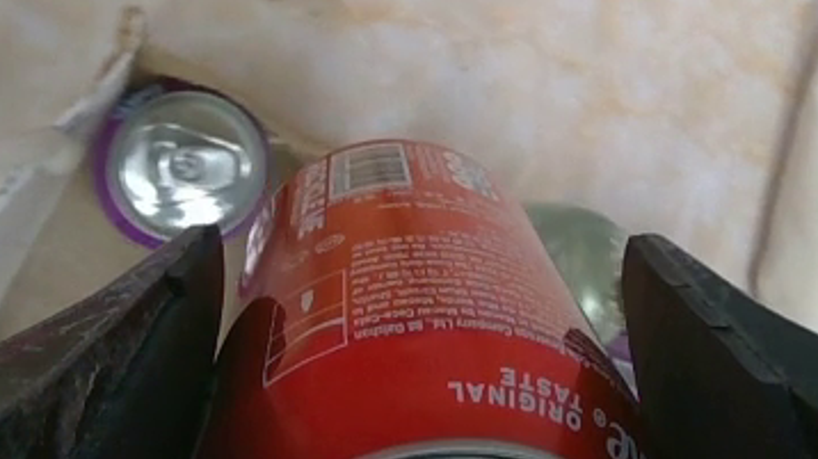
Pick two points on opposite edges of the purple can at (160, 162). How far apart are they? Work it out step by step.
True span ≈ 6.0 cm
Edge pixels: (97, 171), (269, 149)
Apparent span = √((269 − 97)² + (171 − 149)²) = 173 px
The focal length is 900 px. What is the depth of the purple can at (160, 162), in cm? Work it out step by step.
Depth = focal length × true span ÷ apparent span = 900 × 6.0 ÷ 173 = 31.2 cm
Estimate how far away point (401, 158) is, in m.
0.152
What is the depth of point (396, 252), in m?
0.122
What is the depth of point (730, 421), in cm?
8.5
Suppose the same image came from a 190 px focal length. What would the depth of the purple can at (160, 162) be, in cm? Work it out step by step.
Depth = focal length × true span ÷ apparent span = 190 × 6.0 ÷ 173 = 6.6 cm
